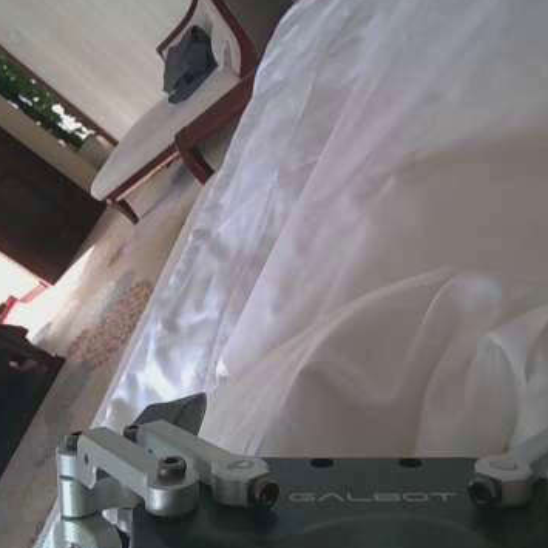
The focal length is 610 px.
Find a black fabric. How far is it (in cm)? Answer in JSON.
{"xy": [190, 62], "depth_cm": 333.0}
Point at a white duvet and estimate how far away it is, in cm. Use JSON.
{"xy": [511, 201], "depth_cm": 33.3}
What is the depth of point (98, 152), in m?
5.348
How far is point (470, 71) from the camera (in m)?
0.433
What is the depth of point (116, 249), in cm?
410.7
